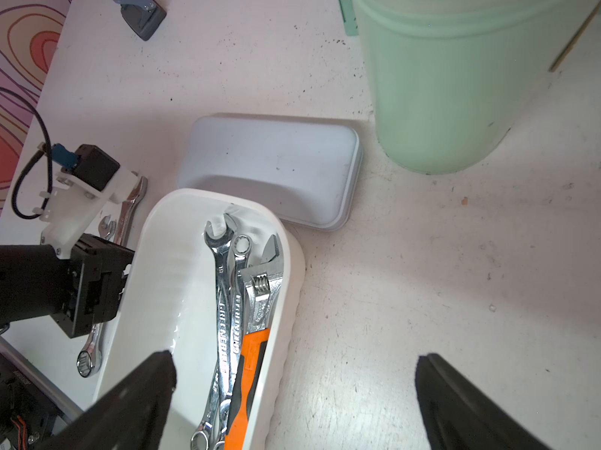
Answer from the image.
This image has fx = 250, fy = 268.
Query: Can you estimate how far the pale grey-blue lid at (271, 167) is from the storage box at (162, 272)? A rough figure will do. Answer in a sentence.
Result: I'd say 15 cm.
Query: Distance from the spot at pixel (21, 314) to the spot at pixel (226, 224)? A rough figure will do. Tell me briefly.
Result: 17 cm
Query: Depth estimate for the pale grey-blue lid at (271, 167), please. A rough figure will do. Answer in a sentence.
Result: The camera is 25 cm from the pale grey-blue lid at (271, 167).
Query: I'd like the distance from the camera to the spot at pixel (21, 314). A rough figure will do. Tell me briefly.
Result: 20 cm from the camera.
Query: The storage box at (162, 272): less than 15 cm from camera?
Result: No.
Query: Between the spot at pixel (357, 170) and the spot at pixel (92, 124), which is nearer the lens? Tell me briefly.
Result: The spot at pixel (357, 170), I think.
